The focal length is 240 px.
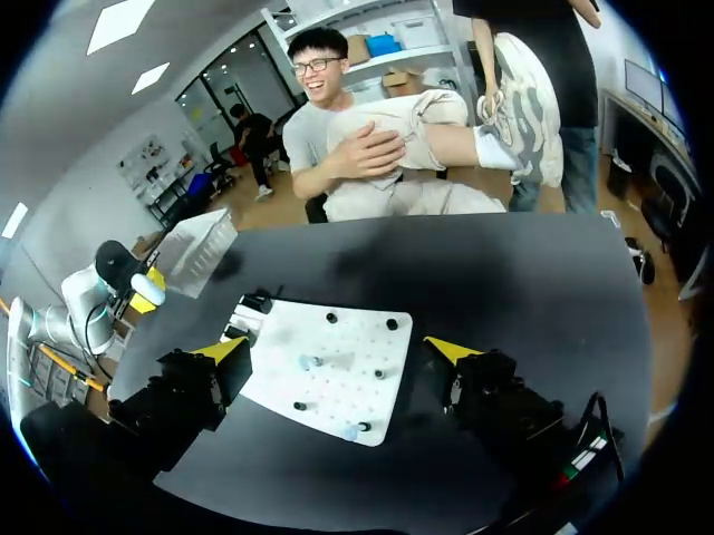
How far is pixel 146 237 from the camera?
265.5 cm

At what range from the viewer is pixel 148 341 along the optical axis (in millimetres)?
447

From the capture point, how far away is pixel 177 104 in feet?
9.69

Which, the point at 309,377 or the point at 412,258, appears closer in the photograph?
the point at 309,377

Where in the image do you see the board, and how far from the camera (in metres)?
(325, 369), 0.260 metres

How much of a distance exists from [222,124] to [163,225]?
2231mm

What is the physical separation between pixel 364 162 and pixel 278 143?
274.1 centimetres

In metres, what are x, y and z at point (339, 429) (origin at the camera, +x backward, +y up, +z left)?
(-0.205, -0.181, 0.005)

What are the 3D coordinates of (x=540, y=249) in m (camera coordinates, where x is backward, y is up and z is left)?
(-0.247, 0.016, -0.276)

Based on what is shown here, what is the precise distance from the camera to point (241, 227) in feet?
7.37

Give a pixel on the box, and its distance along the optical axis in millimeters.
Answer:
[202,251], 485 millimeters

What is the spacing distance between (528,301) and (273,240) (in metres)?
0.48

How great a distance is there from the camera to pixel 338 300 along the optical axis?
1.080 ft

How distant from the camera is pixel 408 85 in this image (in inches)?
46.63

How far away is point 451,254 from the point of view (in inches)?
12.04

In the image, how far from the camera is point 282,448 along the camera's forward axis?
208 mm

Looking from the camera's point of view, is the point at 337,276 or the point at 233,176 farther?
the point at 233,176

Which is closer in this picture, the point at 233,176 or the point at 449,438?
the point at 449,438

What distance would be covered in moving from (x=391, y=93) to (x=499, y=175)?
1.00 meters
